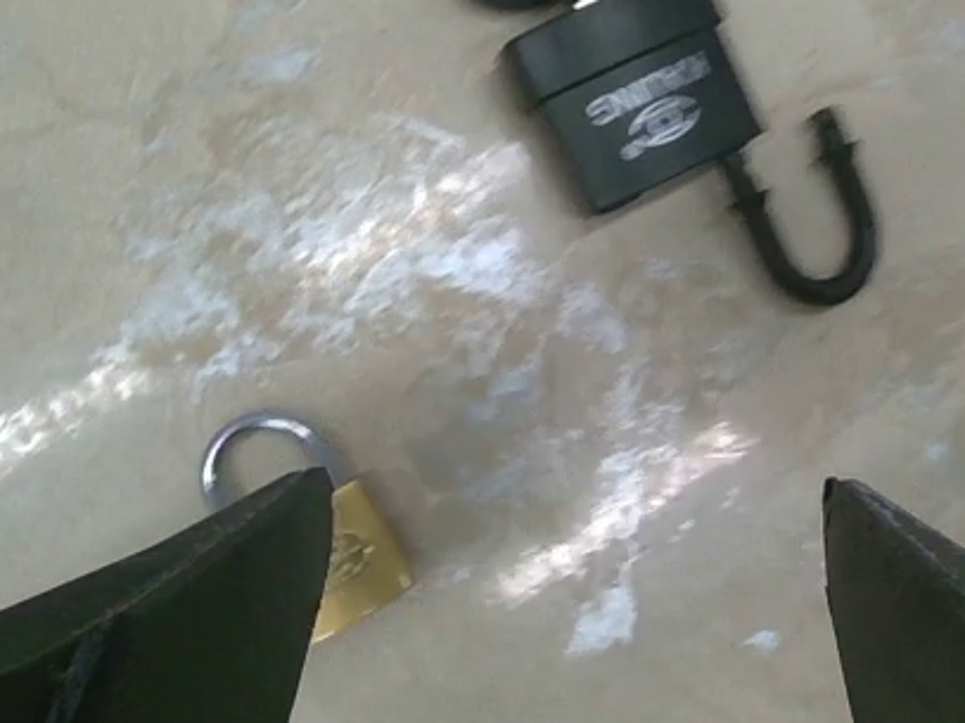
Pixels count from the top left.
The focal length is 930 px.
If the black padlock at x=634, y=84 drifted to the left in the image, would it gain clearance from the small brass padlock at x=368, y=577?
no
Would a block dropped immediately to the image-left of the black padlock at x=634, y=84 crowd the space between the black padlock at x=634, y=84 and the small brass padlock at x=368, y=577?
yes
